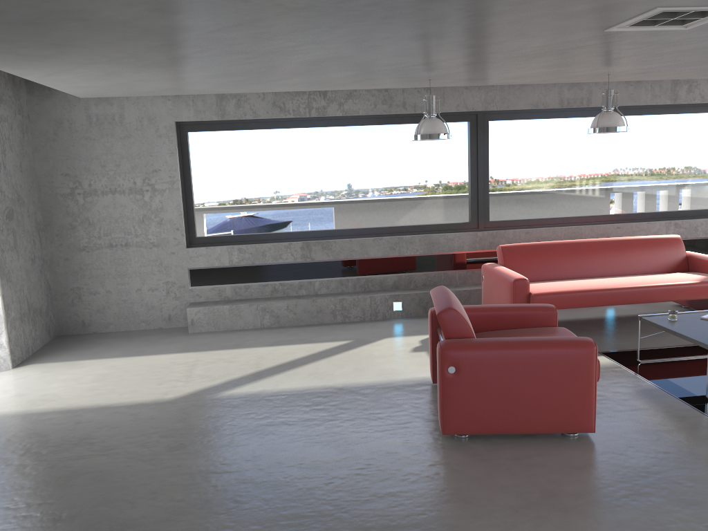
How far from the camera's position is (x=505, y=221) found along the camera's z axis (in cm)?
788

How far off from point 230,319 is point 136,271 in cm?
129

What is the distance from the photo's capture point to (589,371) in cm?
400

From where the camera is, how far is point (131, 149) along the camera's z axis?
23.4 ft

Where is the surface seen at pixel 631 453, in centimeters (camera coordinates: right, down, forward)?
(175, 119, 387)

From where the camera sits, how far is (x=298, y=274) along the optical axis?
759 centimetres

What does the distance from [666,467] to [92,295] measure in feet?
20.6

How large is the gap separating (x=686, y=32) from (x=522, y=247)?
10.8 feet

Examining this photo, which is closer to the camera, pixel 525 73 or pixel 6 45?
pixel 6 45

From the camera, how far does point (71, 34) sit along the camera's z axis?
11.0 feet

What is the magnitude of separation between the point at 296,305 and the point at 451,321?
3.41 metres

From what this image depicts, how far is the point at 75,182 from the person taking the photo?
7.12m

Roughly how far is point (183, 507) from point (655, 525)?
2.52 metres

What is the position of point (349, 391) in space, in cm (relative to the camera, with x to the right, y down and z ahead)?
(-4, 106, 514)

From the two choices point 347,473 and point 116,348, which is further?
point 116,348

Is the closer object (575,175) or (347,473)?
(347,473)

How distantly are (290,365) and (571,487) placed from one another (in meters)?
3.03

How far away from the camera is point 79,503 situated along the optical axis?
140 inches

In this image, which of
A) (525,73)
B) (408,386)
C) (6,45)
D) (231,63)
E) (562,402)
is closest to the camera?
(6,45)

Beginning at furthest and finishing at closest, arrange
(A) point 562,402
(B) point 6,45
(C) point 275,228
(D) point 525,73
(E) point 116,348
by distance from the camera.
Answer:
(C) point 275,228
(E) point 116,348
(D) point 525,73
(A) point 562,402
(B) point 6,45

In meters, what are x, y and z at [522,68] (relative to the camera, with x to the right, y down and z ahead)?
(1.48, -1.73, 5.39)

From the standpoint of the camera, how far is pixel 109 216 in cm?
723

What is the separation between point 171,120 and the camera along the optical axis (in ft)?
23.4
